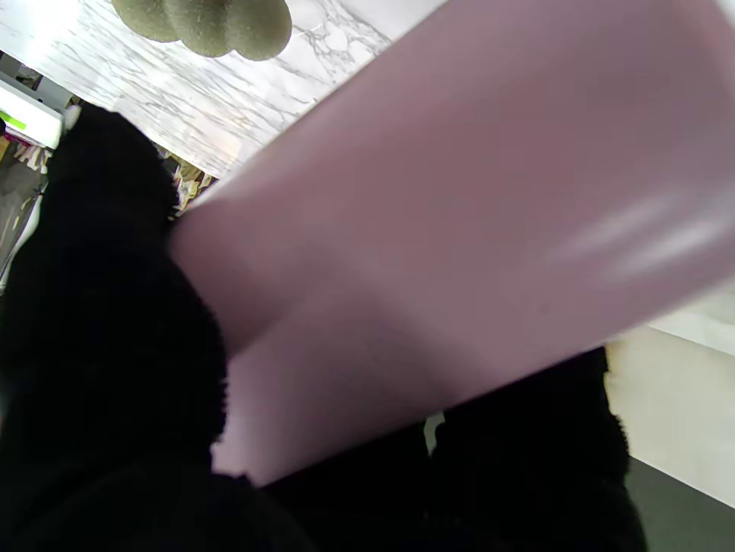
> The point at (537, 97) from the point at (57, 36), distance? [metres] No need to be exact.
0.62 m
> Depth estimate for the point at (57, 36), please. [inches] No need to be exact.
19 in
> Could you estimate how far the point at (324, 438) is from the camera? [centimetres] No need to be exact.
8 cm
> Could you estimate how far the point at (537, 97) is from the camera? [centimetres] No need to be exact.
6 cm
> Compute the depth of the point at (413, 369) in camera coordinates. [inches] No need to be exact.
3 in
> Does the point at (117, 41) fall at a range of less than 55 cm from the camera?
yep
